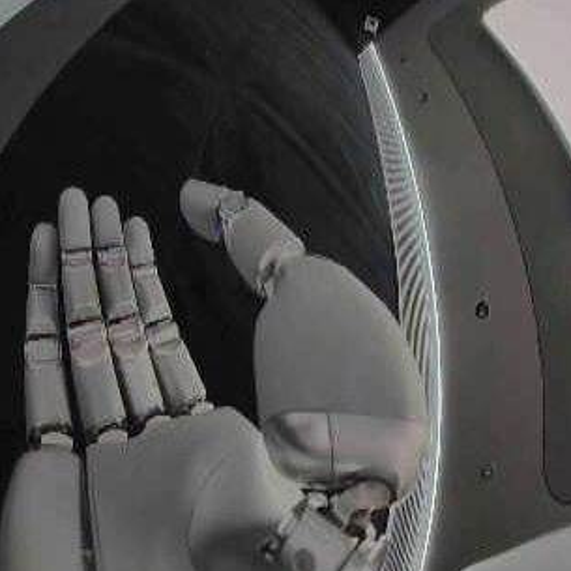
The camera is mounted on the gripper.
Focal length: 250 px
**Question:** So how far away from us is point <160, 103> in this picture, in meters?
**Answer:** 0.597 meters

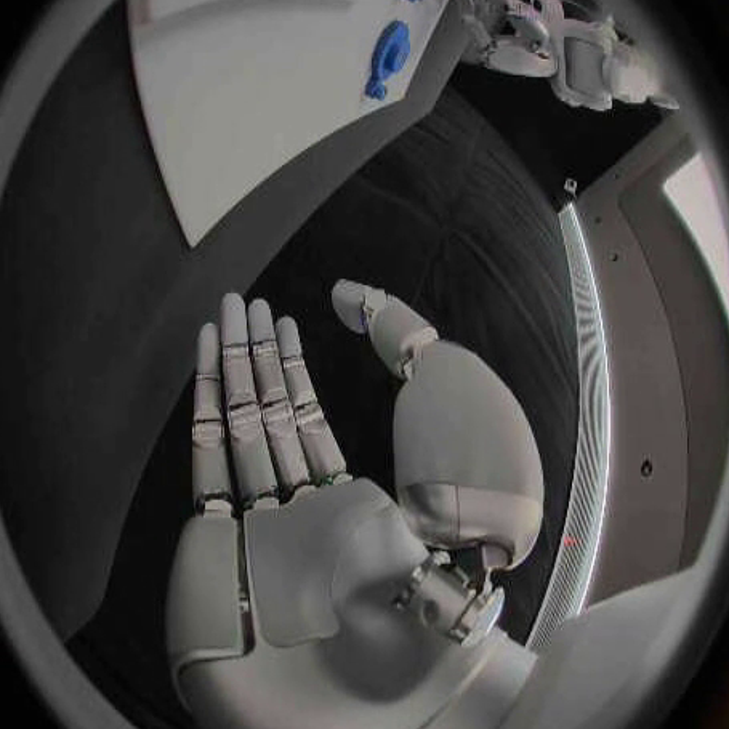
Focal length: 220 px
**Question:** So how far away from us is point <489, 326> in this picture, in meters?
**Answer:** 0.847 meters

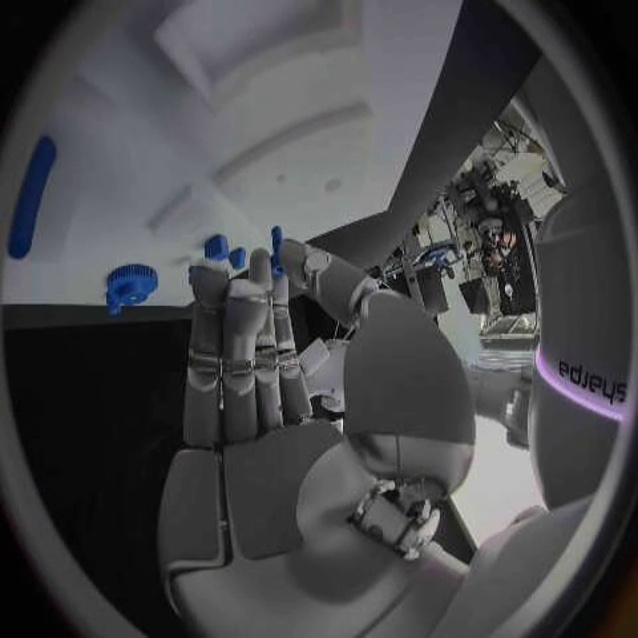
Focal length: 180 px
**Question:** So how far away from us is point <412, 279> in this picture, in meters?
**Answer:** 1.119 meters

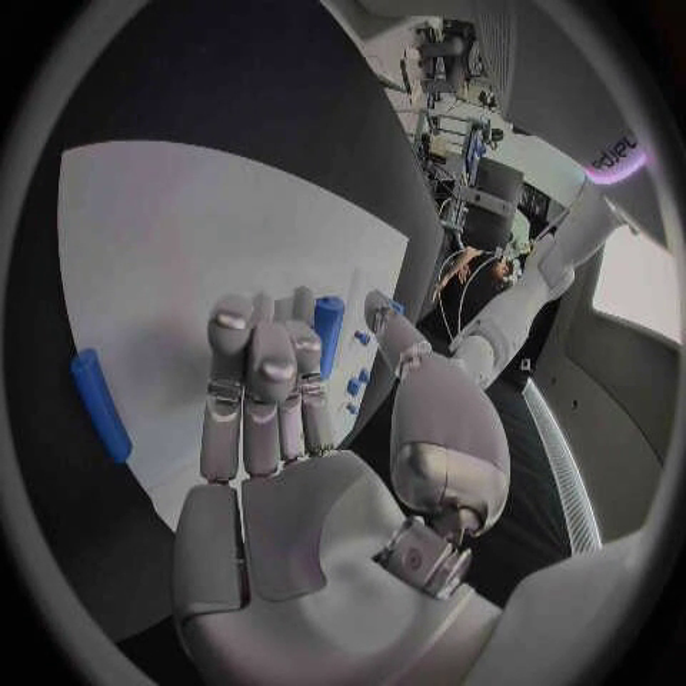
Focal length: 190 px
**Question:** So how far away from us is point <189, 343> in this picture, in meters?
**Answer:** 0.093 meters

